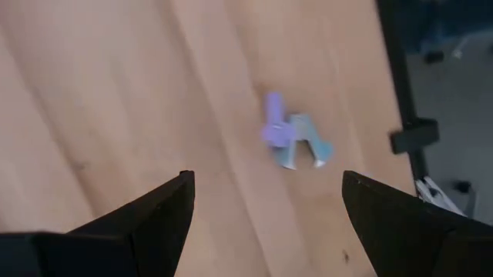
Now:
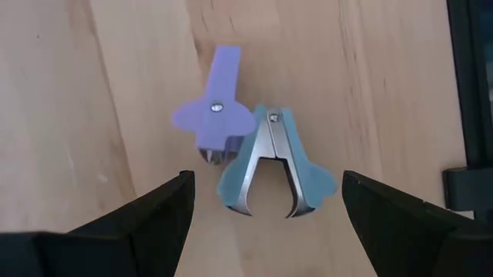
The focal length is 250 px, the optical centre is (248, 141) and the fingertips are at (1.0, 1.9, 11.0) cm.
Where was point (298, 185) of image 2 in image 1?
[315, 151]
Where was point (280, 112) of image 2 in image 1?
[301, 117]
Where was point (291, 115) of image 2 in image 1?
[307, 116]
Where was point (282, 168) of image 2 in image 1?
[302, 143]
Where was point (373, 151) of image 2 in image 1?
[351, 128]
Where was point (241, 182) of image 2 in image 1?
[289, 155]
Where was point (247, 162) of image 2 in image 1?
[290, 145]
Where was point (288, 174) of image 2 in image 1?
[308, 146]
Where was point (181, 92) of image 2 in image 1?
[249, 113]
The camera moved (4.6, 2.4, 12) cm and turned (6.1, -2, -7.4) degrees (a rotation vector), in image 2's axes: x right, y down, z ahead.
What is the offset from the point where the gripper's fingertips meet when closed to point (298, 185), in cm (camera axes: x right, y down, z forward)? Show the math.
In image 1: (315, 151)
Lens distortion: small
With the camera's turn undone = (315, 151) rotated by (-6.1, 2, 7.4) degrees = (322, 187)
Disparity in x = 322 - 298 = 24 px
Pixels from centre = 322 - 248 = 74 px
Depth = (focal length * move right - pixels from centre * move ahead) / disparity = (250 * 4.6 - 74 * 12) / 24 = (1150 - 888) / 24 = 262 / 24 = 10.9 cm
Right of the camera = (x - centre x) * depth / focal length = (298 - 248) * 10.9 / 250 = 2.2 cm
Down from the camera = (y - centre y) * depth / focal length = (185 - 141) * 10.9 / 250 = 1.9 cm
From the fingertips = (right, down, depth) - fingertips = (2.2, 1.9, 10.9) - (1.0, 1.9, 11.0) = (1.2, 0.0, -0.1) cm
Would closing now pinch that exact spot? yes
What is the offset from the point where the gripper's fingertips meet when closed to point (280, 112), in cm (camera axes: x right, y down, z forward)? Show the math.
In image 1: (301, 117)
Lens distortion: small
With the camera's turn undone = (301, 117) rotated by (-6.1, 2, 7.4) degrees = (311, 151)
Disparity in y = 151 - 112 = 39 px
Pixels from centre = 151 - 141 = 10 px
Depth = (focal length * move down - pixels from centre * move ahead) / disparity = (250 * 2.4 - 10 * 12) / 39 = (600 - 120) / 39 = 480 / 39 = 12.3 cm
Right of the camera = (x - centre x) * depth / focal length = (280 - 248) * 12.3 / 250 = 1.6 cm
Down from the camera = (y - centre y) * depth / focal length = (112 - 141) * 12.3 / 250 = -1.4 cm
From the fingertips = (right, down, depth) - fingertips = (1.6, -1.4, 12.3) - (1.0, 1.9, 11.0) = (0.6, -3.3, 1.3) cm
Would closing now pinch that exact spot? no
